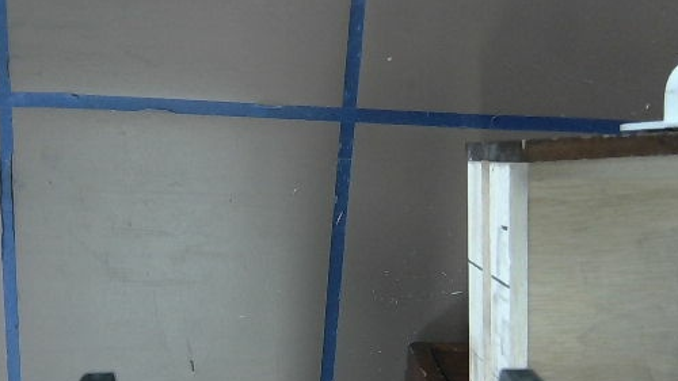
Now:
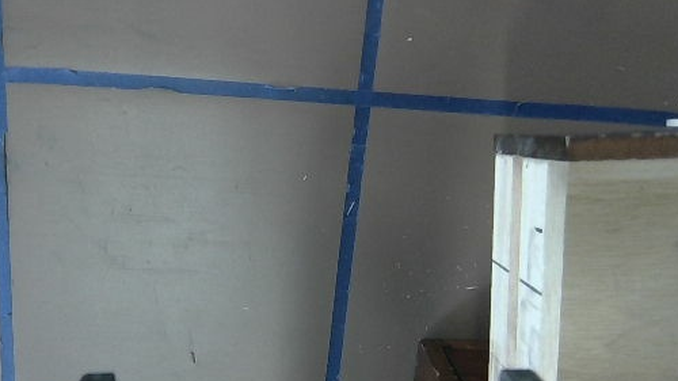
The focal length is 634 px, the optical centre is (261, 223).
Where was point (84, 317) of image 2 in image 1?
[87, 329]
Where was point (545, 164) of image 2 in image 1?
[507, 167]
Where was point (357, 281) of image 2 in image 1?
[347, 288]
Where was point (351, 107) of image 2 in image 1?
[337, 124]
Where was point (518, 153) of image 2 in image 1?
[485, 159]
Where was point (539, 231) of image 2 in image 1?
[504, 228]
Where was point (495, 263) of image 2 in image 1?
[471, 263]
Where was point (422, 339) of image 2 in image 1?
[411, 343]
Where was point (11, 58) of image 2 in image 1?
[17, 85]
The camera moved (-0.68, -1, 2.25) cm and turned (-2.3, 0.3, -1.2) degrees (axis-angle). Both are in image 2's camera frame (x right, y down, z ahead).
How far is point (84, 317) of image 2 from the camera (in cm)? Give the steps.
Match in image 1: (87, 329)
Lens distortion: small
With the camera's turn undone = (87, 329) rotated by (2.3, -0.3, 1.2) degrees = (83, 299)
Shift in y = 299 − 317 = -18 px
Pixels from centre = 299 − 223 = 76 px
Depth = (focal length × move down − pixels from centre × move ahead) ÷ shift = (634 × (-1) − 76 × 2.25) ÷ (-18) = (-634 − 171) ÷ (-18) = -805 ÷ (-18) = 44.7 cm
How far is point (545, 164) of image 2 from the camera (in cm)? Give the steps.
Match in image 1: (507, 167)
Lens distortion: small
With the camera's turn undone = (507, 167) rotated by (2.3, -0.3, 1.2) degrees = (506, 147)
Shift in x = 506 − 545 = -39 px
Pixels from centre = 506 − 261 = 245 px
Depth = (focal length × move right − pixels from centre × move ahead) ÷ shift = (634 × (-0.68) − 245 × 2.25) ÷ (-39) = (-431.12 − 551.25) ÷ (-39) = -982.37 ÷ (-39) = 25.2 cm
